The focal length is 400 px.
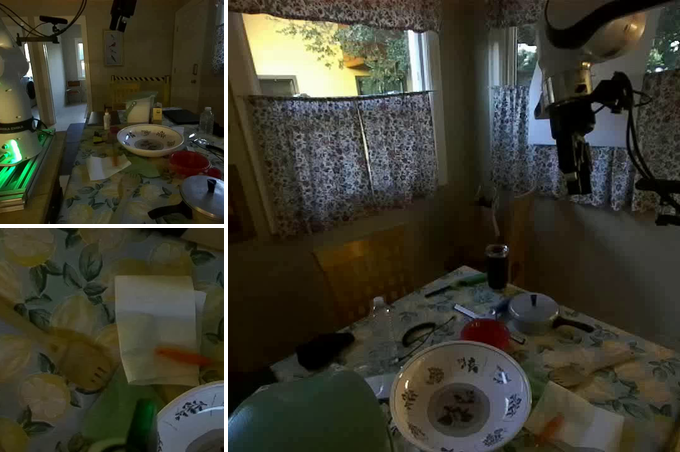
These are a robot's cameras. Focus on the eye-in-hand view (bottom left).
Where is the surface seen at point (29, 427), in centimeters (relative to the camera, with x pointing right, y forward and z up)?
(-12.8, 66.6, -14.0)

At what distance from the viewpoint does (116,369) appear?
668 millimetres

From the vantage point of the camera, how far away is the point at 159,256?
67.0cm

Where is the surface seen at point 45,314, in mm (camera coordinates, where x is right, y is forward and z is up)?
(-101, 664, 38)

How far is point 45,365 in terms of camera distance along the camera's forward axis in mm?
665

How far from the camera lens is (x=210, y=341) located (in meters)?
0.677

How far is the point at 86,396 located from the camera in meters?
0.669

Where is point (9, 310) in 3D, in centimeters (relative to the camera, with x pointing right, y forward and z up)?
(-15.2, 66.0, 4.4)

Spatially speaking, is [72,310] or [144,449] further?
[72,310]

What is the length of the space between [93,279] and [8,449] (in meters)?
0.299

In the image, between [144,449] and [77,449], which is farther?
[77,449]

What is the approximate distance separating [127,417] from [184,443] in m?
0.120

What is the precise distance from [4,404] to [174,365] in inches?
10.76

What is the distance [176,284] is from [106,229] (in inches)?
5.53

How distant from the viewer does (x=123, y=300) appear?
25.97 inches

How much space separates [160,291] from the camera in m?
0.662

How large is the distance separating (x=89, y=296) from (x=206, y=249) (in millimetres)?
212

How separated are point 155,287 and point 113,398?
0.195 metres

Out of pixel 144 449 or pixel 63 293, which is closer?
pixel 144 449

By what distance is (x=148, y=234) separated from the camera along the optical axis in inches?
26.29

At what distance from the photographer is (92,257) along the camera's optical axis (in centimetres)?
66.5
